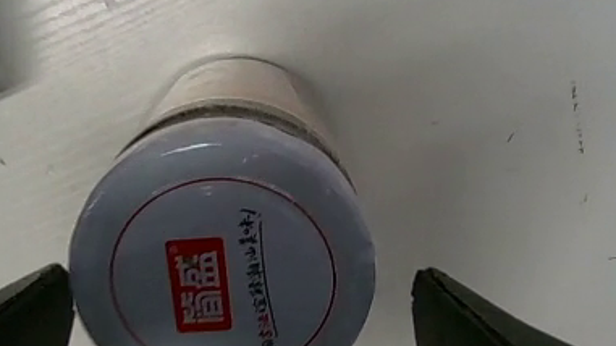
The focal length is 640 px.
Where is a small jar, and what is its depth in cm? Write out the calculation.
Position in the image: (223, 257)
Edges: (119, 158), (356, 334)
Size in the image = √((356 - 119)² + (334 - 158)²) = 295 px
Actual size ≈ 5.8 cm
Distance = focal length · actual size / size in the image = 640 · 5.8 / 295 = 12.6 cm
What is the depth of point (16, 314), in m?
0.118
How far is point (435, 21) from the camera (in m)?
0.199
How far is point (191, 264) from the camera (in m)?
0.120
